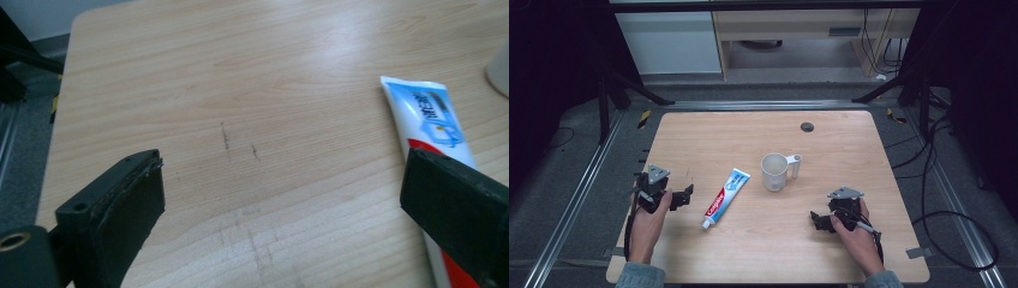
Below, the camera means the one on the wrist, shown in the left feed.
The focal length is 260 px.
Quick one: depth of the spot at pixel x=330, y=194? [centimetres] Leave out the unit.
18.8
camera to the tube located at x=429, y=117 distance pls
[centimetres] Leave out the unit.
19.4
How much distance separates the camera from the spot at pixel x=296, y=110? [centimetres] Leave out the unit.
23.5
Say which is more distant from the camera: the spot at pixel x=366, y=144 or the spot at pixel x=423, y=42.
spot at pixel x=423, y=42
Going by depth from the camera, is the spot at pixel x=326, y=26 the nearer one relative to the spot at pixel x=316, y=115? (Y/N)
N
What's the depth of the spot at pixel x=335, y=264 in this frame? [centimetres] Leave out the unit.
16.2
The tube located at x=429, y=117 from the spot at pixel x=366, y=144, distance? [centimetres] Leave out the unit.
4.8
